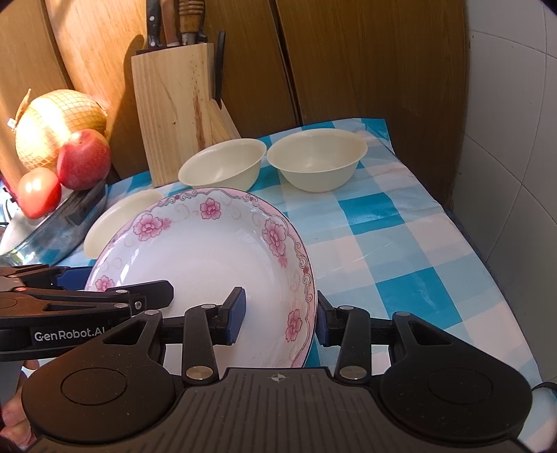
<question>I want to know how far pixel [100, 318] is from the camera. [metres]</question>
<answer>0.085</answer>
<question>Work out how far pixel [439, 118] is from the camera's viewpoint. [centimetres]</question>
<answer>41.5</answer>
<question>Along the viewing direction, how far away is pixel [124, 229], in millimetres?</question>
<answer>173</answer>
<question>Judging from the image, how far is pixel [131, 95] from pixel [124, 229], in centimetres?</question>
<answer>31.6</answer>
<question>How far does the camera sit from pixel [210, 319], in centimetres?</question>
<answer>9.7</answer>
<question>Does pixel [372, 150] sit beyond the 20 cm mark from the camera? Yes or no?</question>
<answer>yes</answer>
